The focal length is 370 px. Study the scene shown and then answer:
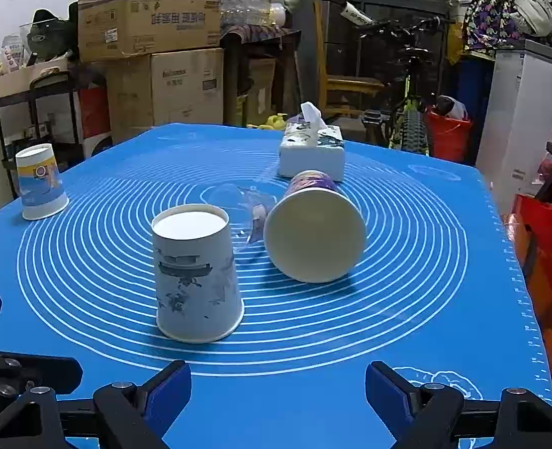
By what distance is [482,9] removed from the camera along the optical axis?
163.9 centimetres

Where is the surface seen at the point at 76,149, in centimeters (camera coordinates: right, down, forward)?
(-72.9, -30.1, 123.3)

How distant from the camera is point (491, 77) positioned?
1805mm

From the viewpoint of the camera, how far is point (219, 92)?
4.716ft

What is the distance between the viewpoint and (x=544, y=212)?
0.90 metres

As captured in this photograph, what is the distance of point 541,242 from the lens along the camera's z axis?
0.91 meters

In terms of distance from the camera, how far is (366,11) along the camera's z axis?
2.82 metres

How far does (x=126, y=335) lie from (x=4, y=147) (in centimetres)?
135.8

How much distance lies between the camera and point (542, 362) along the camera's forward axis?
0.23m

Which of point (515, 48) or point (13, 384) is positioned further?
point (515, 48)

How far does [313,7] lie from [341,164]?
1.97m

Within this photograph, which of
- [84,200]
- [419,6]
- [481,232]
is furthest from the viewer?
[419,6]

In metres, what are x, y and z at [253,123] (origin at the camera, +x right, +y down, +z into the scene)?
(-0.112, -0.507, 1.845)

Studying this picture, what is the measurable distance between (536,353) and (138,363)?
1.001ft

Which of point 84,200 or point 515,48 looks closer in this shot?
point 84,200

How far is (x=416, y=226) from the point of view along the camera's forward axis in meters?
0.42

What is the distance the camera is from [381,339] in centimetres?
25.6

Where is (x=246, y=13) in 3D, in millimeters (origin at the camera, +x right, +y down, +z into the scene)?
(-126, -895, 1403)

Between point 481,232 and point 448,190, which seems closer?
point 481,232

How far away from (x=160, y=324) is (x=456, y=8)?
289.1 centimetres

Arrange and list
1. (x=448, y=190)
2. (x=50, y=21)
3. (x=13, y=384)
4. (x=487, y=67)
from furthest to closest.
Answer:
(x=487, y=67)
(x=50, y=21)
(x=448, y=190)
(x=13, y=384)

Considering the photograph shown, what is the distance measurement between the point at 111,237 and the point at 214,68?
3.844 ft

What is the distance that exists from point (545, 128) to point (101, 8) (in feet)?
5.31
